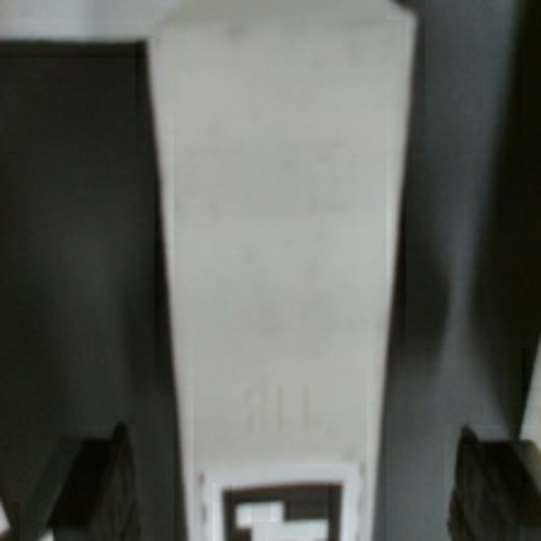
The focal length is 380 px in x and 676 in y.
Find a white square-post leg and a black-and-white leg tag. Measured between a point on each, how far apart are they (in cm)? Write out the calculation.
White square-post leg: at (278, 266), depth ≈ 5.2 cm
Black-and-white leg tag: at (271, 513), depth ≈ 6.3 cm
Offset in the image plane ≈ 2.3 cm
Depth offset = 6.3 - 5.2 = 1.1 cm
Straight-line distance = sqrt(offset in the image plane^2 + depth offset^2) = sqrt(2.3^2 + 1.1^2) = 2.5 cm
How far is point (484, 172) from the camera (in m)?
0.083
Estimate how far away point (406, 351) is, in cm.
9.4
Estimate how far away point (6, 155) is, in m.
0.078
